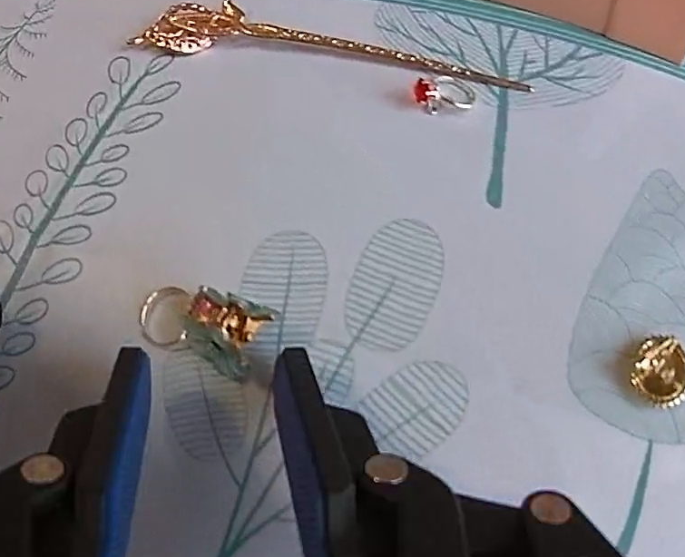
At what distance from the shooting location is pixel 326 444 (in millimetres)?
91

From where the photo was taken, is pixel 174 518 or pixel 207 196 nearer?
pixel 174 518

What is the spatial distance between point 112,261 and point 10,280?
3.6cm

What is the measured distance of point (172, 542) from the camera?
0.386ft

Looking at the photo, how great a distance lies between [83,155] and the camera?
171 millimetres

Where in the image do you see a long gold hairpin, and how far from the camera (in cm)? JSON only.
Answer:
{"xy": [300, 42], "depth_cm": 19.0}

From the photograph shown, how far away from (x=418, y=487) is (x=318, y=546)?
1.7cm

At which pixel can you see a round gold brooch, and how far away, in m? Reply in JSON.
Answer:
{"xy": [660, 371], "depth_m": 0.129}

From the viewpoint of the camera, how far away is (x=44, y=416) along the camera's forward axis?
131 millimetres

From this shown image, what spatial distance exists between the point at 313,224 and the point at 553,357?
3.00 inches

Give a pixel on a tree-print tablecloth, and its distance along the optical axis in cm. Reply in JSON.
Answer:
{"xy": [527, 249], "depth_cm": 15.2}

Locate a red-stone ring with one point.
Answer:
(438, 94)

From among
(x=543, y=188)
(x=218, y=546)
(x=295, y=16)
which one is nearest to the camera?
(x=218, y=546)

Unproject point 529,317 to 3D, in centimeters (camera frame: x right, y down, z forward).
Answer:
(5.0, 1.1, 14.2)

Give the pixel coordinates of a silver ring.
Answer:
[161,314]

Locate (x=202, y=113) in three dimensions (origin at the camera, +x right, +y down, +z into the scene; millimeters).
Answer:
(-46, -56, 178)

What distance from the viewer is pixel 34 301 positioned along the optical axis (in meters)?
0.146

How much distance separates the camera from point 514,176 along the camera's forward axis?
0.163 m

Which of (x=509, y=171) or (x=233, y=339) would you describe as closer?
(x=233, y=339)

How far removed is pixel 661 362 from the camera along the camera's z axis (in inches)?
5.11

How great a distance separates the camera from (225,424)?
0.131 metres

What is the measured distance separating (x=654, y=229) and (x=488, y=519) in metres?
0.114
